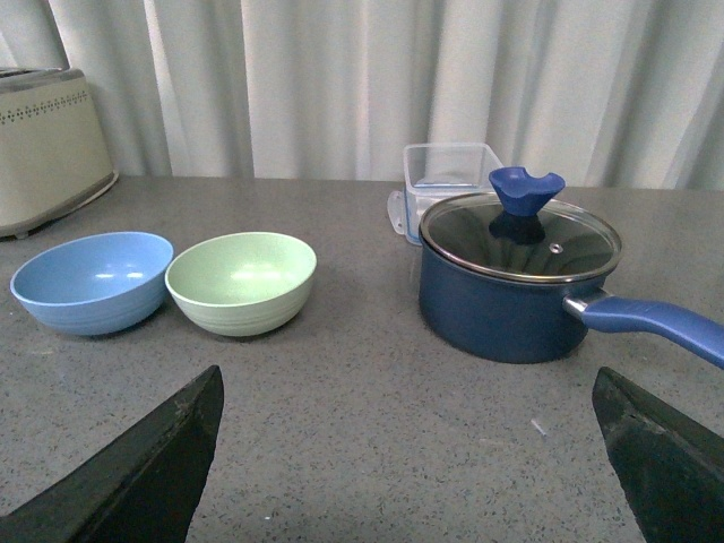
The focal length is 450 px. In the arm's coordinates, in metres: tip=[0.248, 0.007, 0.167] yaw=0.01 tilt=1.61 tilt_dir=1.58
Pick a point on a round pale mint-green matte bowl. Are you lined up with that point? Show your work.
Round pale mint-green matte bowl: pixel (242, 283)
Spot straight below the gripper: below the image
Offset right in the image ≈ -0.136 m
Offset up in the image ≈ 0.329 m
Image right, in the arm's axes = (cos(yaw), sin(yaw)) = (cos(0.01), sin(0.01)) = (1.000, 0.010)
Image up, in the arm's axes = (-sin(yaw), cos(yaw)) = (-0.010, 1.000)
Move = offset right × image right + offset up × image up = -0.136 × (1.000, 0.010) + 0.329 × (-0.010, 1.000) = (-0.139, 0.328) m
Target = tip + move = (0.248, 0.007) + (-0.139, 0.328) = (0.109, 0.335) m
Length of the move = √((-0.139)² + 0.328²) = 0.356 m
Lined up (within 0.02 m)? 0.356 ≥ 0.02, so no
